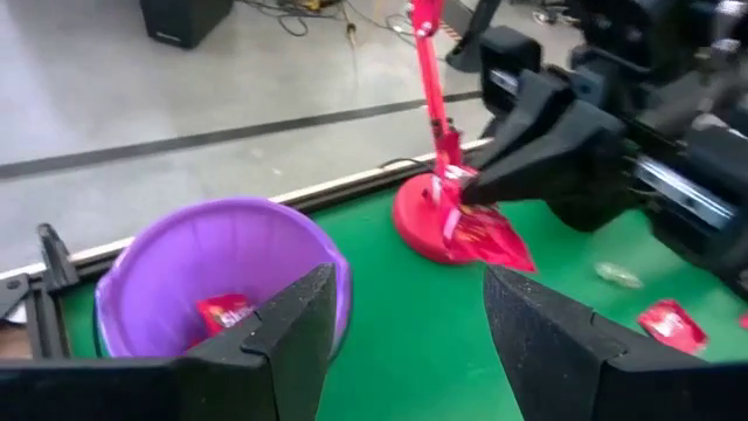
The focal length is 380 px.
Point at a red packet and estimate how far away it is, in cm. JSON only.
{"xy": [666, 321], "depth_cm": 52.6}
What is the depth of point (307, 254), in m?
0.334
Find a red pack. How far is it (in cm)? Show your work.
Location: (224, 309)
Edge pixels: (203, 319), (246, 301)
Size in the image = √((246 - 203)² + (319 - 301)²) = 47 px
Actual size ≈ 4.3 cm
Distance = focal length · actual size / size in the image = 380 · 4.3 / 47 = 34.8 cm
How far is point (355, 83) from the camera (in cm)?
227.3
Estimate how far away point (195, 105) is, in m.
1.821
